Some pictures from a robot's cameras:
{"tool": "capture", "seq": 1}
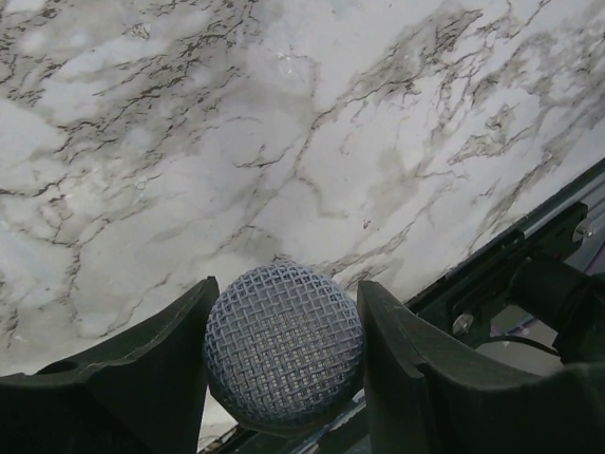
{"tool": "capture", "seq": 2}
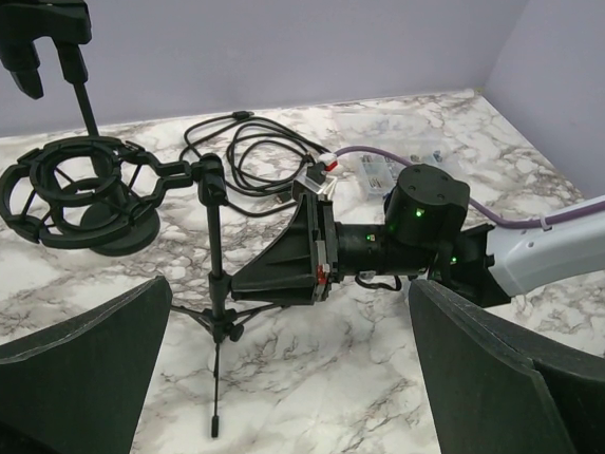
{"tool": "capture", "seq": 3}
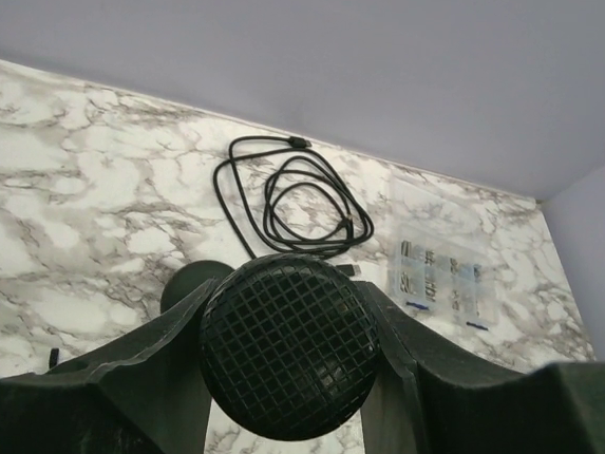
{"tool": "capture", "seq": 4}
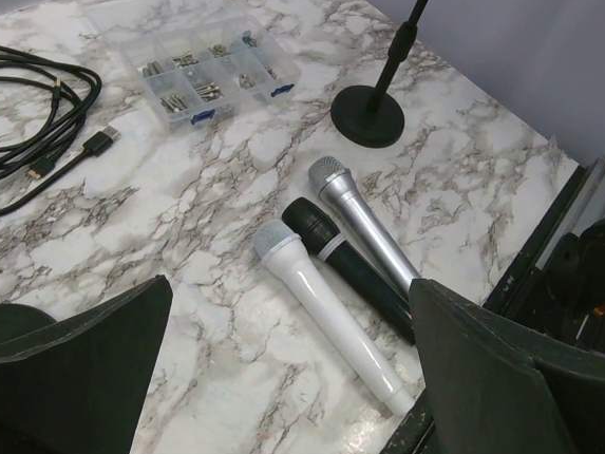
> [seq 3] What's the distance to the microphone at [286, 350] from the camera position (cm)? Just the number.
10.0
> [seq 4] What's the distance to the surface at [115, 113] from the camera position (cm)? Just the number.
51.5
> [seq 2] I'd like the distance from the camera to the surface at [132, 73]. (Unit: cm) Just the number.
71.6
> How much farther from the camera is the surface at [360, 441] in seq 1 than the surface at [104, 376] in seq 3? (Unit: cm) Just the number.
37.3
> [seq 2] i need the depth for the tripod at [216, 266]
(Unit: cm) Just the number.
39.0
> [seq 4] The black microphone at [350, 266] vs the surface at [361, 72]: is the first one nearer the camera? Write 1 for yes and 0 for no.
1
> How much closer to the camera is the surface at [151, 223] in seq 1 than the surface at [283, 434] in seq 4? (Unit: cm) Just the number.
15.7
